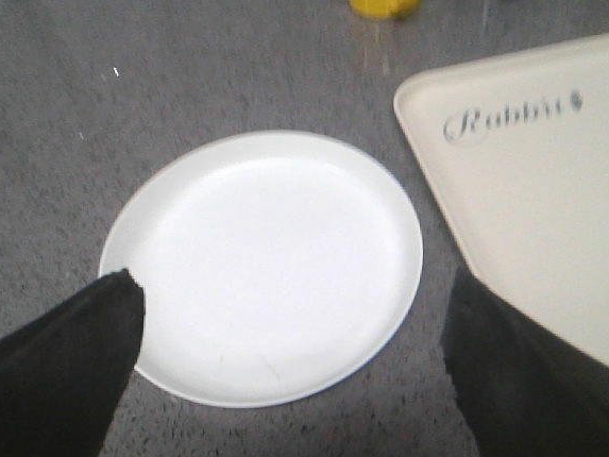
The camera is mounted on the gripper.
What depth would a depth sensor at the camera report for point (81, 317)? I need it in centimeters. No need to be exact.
9
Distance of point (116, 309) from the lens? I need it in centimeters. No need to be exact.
10
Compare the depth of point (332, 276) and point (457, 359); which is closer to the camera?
point (457, 359)
